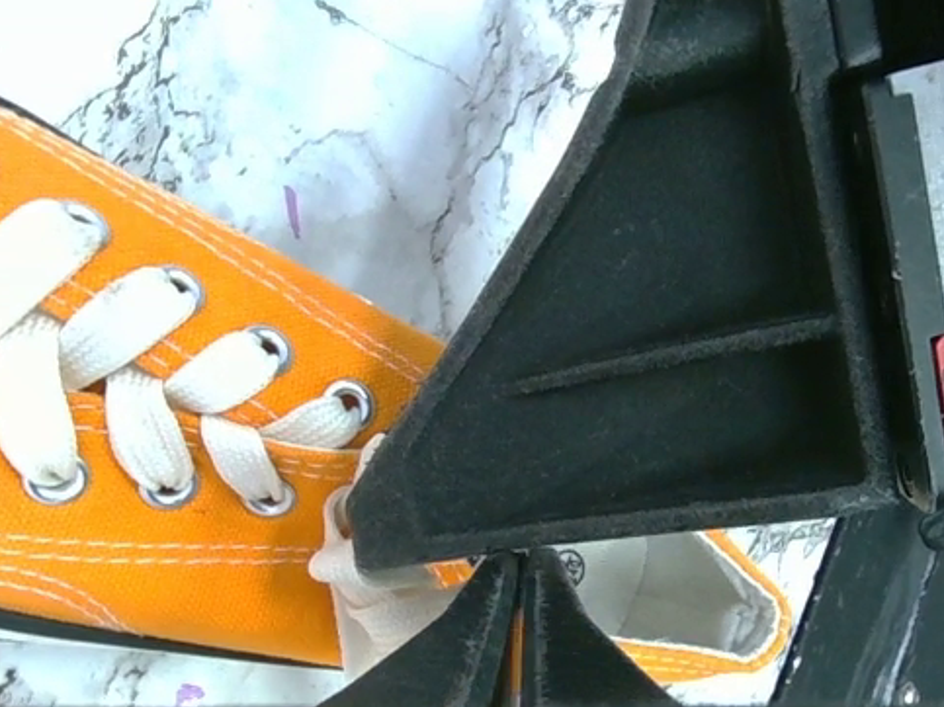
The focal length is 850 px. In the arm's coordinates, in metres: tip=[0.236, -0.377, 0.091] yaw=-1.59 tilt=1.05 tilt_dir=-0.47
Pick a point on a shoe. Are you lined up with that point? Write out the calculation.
Shoe: pixel (65, 397)
Going straight down, the gripper lands at: (348, 539)
Error right in the picture ≈ -0.068 m
Error up in the picture ≈ 0.028 m
Picture right, in the arm's axes = (cos(yaw), sin(yaw)) = (cos(-1.59), sin(-1.59)) = (-0.019, -1.000)
Picture up, in the arm's axes = (-sin(yaw), cos(yaw)) = (1.000, -0.019)
Move = error right * picture right + error up * picture up = -0.068 * (-0.019, -1.000) + 0.028 * (1.000, -0.019) = (0.029, 0.067) m
New position = tip + move = (0.236, -0.377) + (0.029, 0.067) = (0.265, -0.310) m
Length of the move = sqrt(0.029^2 + 0.067^2) = 0.073 m
Lined up (within 0.02 m)? 0.073 >= 0.02, so no
